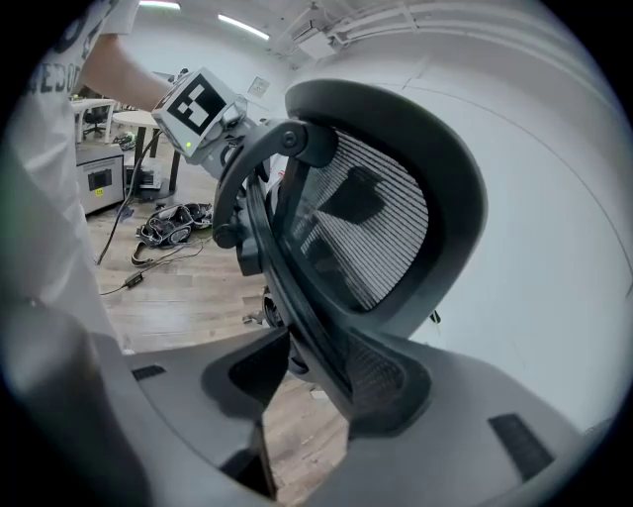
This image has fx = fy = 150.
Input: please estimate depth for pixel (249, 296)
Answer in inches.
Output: Somewhere near 38.6 inches.
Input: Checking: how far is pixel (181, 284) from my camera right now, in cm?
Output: Pixel (181, 284) sits about 73.5 centimeters away.
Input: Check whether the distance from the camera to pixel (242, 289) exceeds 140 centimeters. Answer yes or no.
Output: no
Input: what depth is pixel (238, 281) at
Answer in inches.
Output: Approximately 39.7 inches.
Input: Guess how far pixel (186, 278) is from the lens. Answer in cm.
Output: Its depth is about 78.2 centimeters.
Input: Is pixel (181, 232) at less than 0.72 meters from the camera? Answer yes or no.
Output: no
